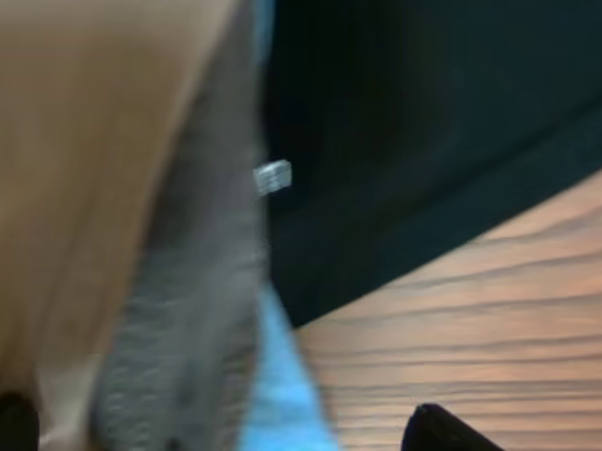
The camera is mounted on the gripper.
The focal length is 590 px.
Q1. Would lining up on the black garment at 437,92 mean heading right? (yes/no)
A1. Yes

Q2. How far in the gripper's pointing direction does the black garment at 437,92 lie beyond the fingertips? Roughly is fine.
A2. About 3 in

